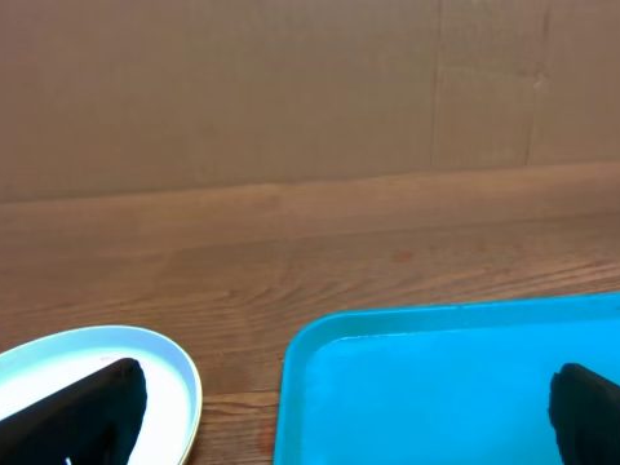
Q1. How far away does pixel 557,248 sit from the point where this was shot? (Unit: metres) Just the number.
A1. 0.42

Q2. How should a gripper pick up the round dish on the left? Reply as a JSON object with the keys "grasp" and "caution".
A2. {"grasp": "pinch the rim with one finger inside and one outside", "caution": "grip gently and keep it level so it does not tip or slip"}

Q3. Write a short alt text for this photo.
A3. Gripper view of tray and plate on wood

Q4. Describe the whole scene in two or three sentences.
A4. A wooden surface holds a bright blue tray on the right and a round, pale plate on the left, both cut off by the edge of the photo. Behind them is a plain brown backdrop that looks like cardboard. Two dark gripper fingers reach in from the lower corners.

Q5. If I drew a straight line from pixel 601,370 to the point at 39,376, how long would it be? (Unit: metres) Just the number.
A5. 0.40

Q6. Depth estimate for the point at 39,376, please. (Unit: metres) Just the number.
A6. 0.32

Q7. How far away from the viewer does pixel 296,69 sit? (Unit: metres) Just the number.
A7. 0.56

